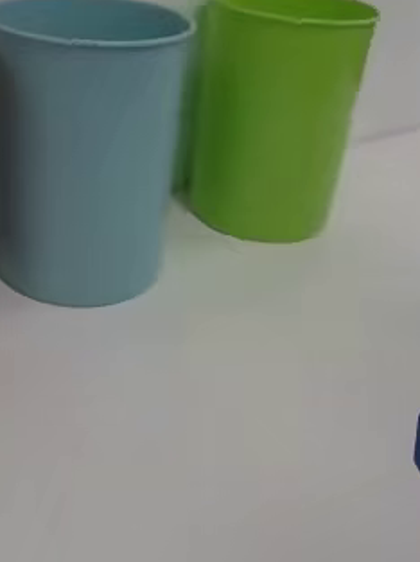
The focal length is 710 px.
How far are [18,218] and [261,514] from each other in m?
0.291

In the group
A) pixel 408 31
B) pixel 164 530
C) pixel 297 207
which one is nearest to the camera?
pixel 164 530

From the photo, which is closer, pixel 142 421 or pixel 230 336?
pixel 142 421

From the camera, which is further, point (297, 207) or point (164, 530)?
point (297, 207)

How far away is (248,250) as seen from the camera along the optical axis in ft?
2.304

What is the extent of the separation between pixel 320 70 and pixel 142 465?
37.6cm

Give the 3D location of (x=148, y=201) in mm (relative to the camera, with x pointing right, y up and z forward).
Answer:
(-50, 64, 567)

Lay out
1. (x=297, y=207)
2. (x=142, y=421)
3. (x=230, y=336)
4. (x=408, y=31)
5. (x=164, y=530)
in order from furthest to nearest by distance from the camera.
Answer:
(x=408, y=31) → (x=297, y=207) → (x=230, y=336) → (x=142, y=421) → (x=164, y=530)

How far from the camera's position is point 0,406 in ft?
1.572

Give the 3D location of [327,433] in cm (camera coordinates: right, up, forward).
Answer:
(8.0, -10.4, 49.7)

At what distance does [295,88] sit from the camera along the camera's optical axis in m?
0.630

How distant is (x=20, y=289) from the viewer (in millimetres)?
590

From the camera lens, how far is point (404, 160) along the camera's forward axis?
95.1 cm

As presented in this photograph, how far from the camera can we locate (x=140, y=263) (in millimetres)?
596

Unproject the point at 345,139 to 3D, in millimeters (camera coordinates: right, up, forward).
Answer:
(133, 141, 703)

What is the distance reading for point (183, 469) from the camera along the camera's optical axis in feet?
1.490

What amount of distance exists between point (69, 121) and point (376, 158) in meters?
0.554

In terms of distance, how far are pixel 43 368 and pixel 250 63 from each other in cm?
32.3

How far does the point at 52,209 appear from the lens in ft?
1.763

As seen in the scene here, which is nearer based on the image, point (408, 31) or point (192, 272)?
point (192, 272)

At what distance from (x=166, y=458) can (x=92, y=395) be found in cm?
7.6

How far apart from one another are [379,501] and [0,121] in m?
0.376

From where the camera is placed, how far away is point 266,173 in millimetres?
677
